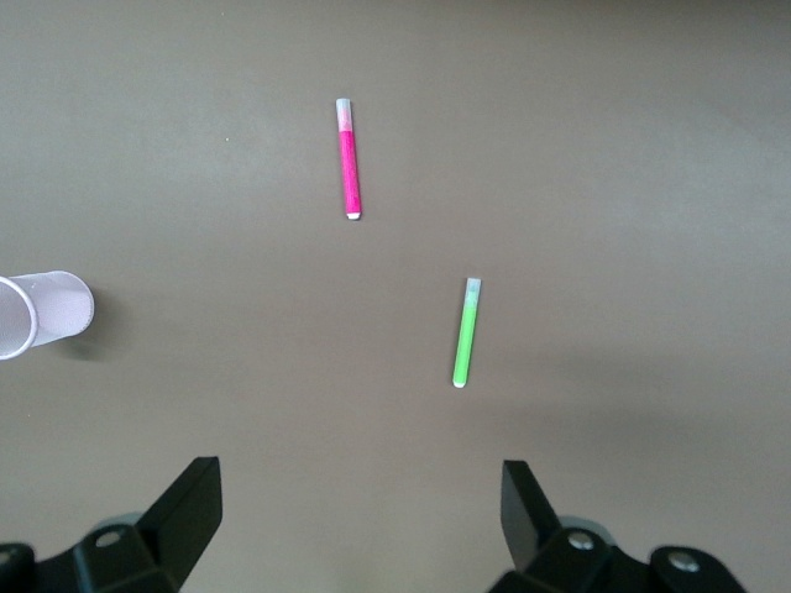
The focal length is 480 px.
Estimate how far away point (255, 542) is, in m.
0.632
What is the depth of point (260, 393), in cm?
59.9
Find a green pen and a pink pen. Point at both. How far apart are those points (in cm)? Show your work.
Green pen: pixel (473, 283), depth ≈ 56.3 cm
Pink pen: pixel (344, 105), depth ≈ 53.2 cm
Offset in the image plane ≈ 24.8 cm
Depth offset = 56.3 - 53.2 = 3.1 cm
Straight-line distance = √(offset in the image plane² + depth offset²) = √(24.8² + 3.1²) = 25.0 cm
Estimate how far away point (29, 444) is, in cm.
62.5
